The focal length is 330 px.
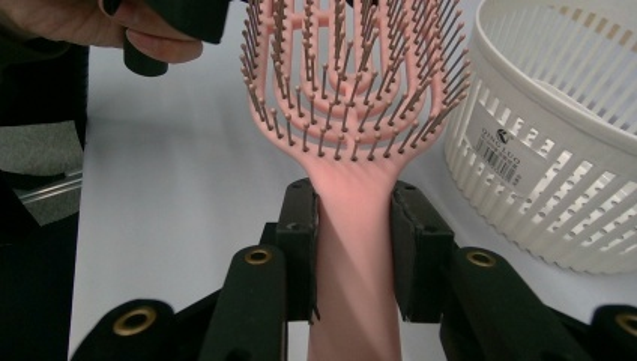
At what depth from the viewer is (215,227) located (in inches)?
8.83

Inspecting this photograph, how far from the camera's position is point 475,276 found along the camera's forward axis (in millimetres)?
62

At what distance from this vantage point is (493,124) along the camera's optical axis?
0.542ft

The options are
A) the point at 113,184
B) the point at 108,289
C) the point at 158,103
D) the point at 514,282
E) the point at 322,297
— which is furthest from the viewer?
the point at 158,103

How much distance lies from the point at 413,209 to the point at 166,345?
60 millimetres

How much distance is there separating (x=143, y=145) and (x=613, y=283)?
341mm

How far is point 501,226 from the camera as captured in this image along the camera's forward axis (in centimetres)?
19.7

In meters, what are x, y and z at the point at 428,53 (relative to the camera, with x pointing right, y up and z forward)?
(0.030, 0.035, 0.089)

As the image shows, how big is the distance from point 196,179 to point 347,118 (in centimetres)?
19.3

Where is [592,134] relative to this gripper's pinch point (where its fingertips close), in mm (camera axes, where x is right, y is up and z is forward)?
(96, 24, 11)

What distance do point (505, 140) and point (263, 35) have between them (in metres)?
0.131

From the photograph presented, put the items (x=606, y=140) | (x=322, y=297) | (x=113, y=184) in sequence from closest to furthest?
(x=322, y=297)
(x=606, y=140)
(x=113, y=184)

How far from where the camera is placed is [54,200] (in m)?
1.006

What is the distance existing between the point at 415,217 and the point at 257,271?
3.8cm

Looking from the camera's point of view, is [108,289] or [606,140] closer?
[606,140]

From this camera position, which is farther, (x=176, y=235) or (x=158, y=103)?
(x=158, y=103)

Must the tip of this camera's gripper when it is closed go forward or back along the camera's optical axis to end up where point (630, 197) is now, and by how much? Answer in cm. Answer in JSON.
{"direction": "forward", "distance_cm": 1.8}

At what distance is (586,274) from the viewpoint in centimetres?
18.6

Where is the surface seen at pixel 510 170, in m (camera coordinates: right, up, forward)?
(0.099, 0.005, 0.167)

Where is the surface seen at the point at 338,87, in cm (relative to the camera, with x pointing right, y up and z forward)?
(0.6, 2.4, 8.7)

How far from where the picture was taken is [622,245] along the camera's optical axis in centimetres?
15.3

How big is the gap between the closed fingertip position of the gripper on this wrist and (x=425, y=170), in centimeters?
14.5

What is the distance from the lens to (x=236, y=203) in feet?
0.771

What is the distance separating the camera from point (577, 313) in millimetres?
174

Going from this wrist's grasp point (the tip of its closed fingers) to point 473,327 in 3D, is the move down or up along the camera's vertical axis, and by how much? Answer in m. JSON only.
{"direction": "down", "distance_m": 0.019}

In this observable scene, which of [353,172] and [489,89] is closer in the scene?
[353,172]

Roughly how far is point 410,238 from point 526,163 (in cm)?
11.5
